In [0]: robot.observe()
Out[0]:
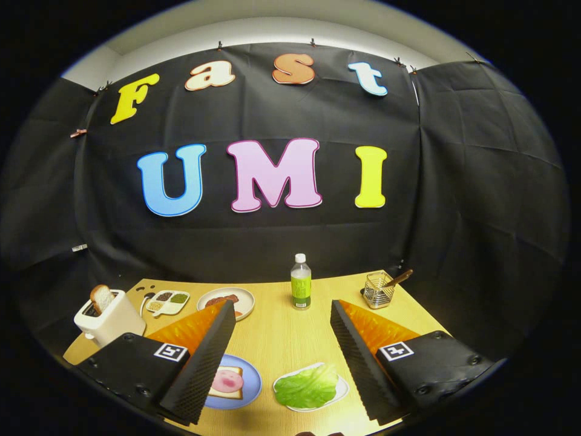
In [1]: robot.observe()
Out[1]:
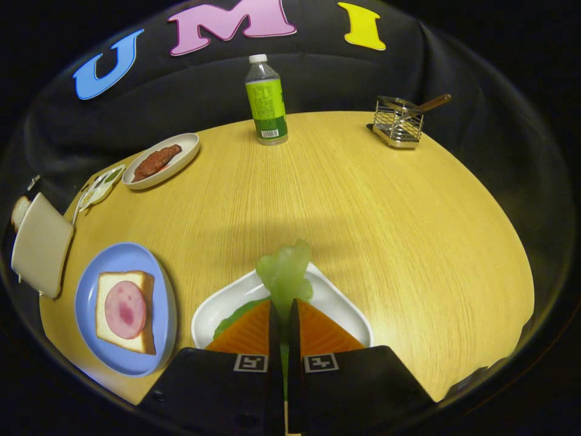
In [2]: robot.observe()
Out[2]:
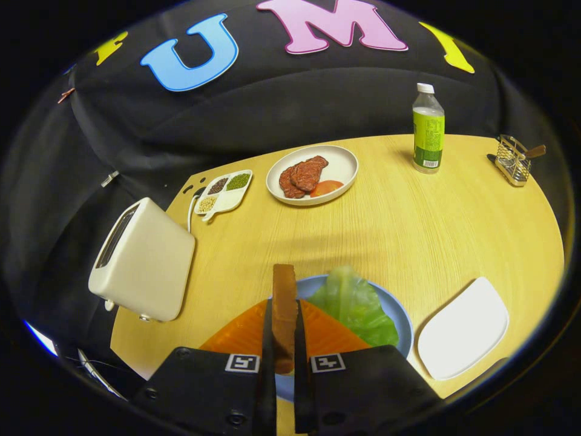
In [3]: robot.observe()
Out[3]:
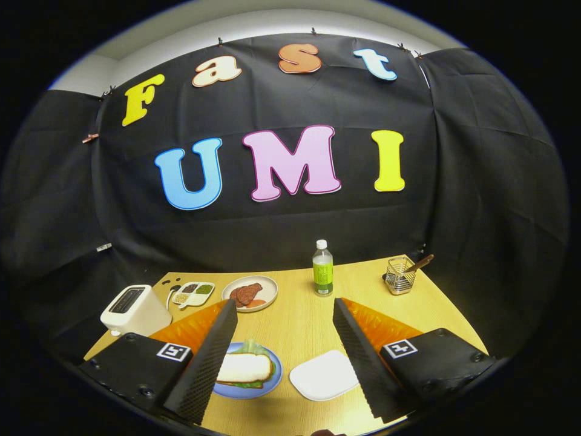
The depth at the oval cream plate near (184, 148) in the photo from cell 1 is 413 millimeters.
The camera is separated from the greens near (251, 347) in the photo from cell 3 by 372 millimeters.
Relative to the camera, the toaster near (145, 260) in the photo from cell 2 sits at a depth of 249 millimeters.
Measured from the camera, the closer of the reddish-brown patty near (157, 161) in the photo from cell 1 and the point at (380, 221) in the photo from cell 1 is the point at (380, 221) in the photo from cell 1.
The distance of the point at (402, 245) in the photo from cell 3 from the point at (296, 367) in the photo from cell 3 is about 802 millimeters.
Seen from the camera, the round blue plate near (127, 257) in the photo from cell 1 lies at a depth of 194 millimeters.
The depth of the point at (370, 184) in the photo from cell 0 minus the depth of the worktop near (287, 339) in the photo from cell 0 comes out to 381 millimeters.
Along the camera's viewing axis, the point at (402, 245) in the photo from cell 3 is 869 millimeters out.
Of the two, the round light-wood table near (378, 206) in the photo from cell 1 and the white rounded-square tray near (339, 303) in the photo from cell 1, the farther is the round light-wood table.
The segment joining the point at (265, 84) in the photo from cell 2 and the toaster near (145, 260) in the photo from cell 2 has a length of 571 millimeters.
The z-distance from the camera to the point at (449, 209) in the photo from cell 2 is 266 millimeters.
